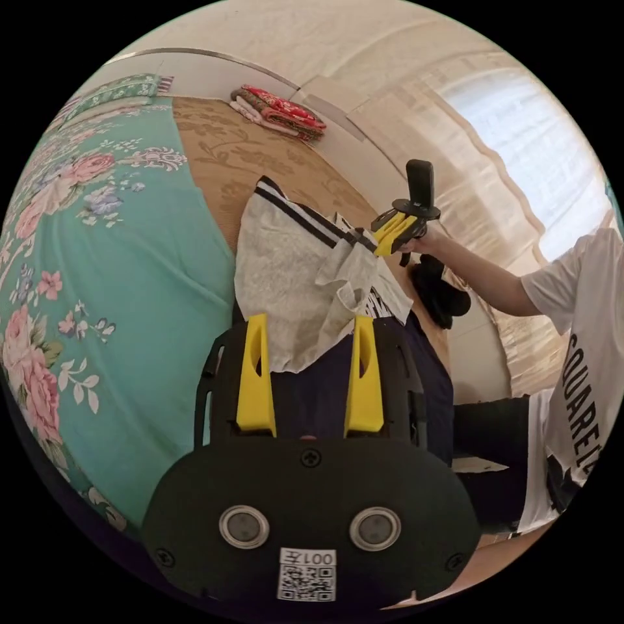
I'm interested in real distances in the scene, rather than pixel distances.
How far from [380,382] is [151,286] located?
20.9cm

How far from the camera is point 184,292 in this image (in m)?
0.156

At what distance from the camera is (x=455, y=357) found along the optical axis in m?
1.227

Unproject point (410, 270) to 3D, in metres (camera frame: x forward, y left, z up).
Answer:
(0.694, -0.403, 0.199)

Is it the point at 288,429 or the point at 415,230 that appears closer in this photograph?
the point at 288,429

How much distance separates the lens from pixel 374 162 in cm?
77.3

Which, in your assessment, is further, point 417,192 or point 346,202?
point 346,202

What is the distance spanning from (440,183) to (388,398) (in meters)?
1.161

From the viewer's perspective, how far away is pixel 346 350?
0.845 ft

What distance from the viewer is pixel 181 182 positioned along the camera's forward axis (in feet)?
0.665

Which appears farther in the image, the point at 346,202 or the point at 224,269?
the point at 346,202

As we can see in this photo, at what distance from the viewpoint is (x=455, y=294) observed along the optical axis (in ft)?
1.769

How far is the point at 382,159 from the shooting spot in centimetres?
75.1

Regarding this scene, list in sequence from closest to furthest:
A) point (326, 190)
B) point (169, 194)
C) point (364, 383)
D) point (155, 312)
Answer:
point (364, 383) → point (155, 312) → point (169, 194) → point (326, 190)

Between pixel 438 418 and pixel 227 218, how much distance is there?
56.8 cm

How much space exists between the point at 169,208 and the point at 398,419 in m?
0.319

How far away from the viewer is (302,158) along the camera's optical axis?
0.592m

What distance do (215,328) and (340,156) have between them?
1184 mm

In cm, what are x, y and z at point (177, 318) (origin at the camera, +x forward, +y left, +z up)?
(14.4, 12.9, -0.1)

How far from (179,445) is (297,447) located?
0.419 ft

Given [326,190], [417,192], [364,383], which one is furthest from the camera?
[326,190]

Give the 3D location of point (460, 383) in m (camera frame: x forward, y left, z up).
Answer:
(1.268, -1.309, -0.589)

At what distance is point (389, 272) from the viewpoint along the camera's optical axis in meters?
0.493
